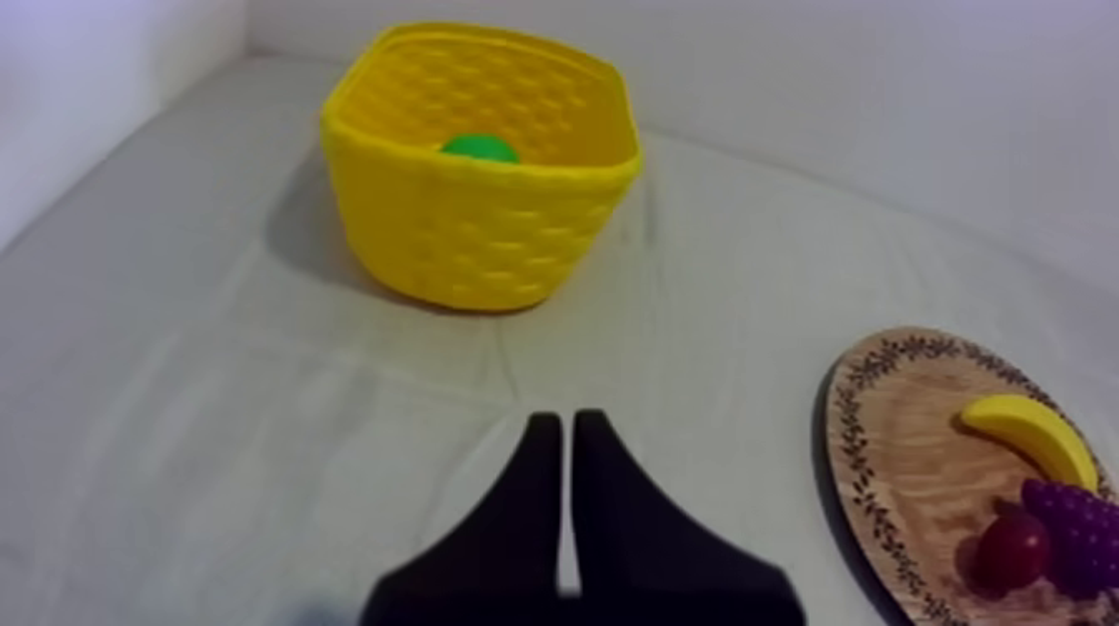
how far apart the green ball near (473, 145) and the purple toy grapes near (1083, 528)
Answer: 50.7 centimeters
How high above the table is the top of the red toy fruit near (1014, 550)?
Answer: 4.8 centimeters
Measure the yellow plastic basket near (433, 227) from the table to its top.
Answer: 12.0 centimeters
